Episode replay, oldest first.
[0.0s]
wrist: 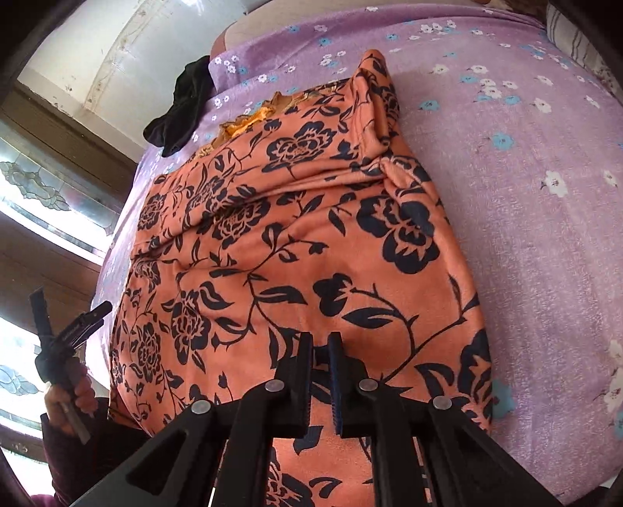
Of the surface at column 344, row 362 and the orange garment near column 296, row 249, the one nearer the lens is the surface at column 344, row 362.
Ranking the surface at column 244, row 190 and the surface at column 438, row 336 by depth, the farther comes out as the surface at column 244, row 190.
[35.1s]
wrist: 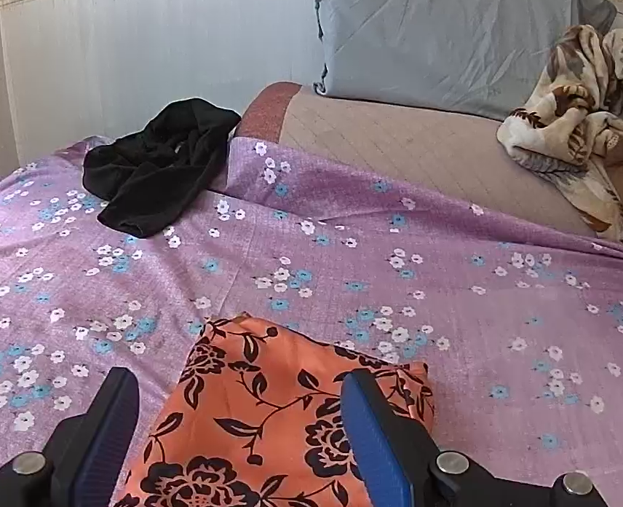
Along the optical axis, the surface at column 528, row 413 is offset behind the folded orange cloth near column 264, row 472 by 13 cm.
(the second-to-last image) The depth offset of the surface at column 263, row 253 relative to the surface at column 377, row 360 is 7 cm.
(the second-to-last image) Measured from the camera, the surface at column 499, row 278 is 10 cm away.
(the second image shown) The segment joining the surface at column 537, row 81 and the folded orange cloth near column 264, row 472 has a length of 85 cm.
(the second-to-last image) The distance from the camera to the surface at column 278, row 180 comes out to 19 cm.
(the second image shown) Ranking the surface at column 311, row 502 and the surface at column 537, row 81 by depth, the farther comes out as the surface at column 537, row 81.
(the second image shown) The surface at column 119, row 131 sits 111 cm from the camera.
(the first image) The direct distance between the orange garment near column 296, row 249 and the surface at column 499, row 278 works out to 13 cm.
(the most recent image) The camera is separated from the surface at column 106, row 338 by 47 cm.
